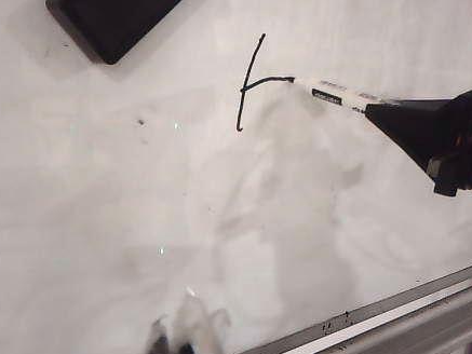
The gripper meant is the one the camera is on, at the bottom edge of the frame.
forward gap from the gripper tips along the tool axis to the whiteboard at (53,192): 20.5 cm.
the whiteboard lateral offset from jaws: Left: 10.1 cm.
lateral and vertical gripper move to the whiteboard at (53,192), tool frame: Left: 10.1 cm and down: 9.9 cm.
